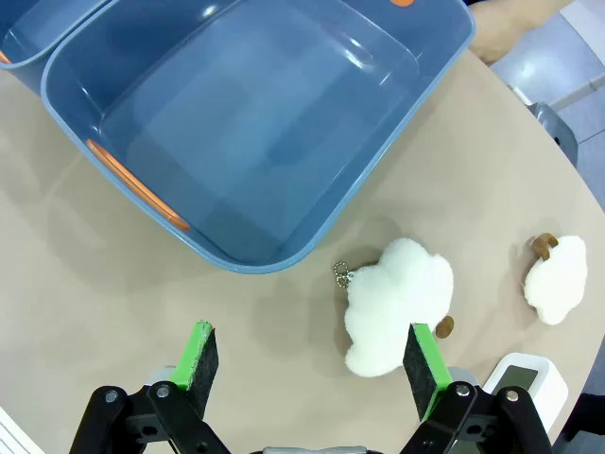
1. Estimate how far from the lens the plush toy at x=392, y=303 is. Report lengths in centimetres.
22.9 centimetres.
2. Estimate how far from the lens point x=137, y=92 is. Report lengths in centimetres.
24.9 centimetres.
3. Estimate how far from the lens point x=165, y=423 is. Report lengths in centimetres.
7.7 centimetres.
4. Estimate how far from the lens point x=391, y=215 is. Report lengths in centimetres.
27.6 centimetres.
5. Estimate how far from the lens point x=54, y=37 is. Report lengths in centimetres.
24.1 centimetres.
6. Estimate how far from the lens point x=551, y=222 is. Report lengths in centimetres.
31.0 centimetres.
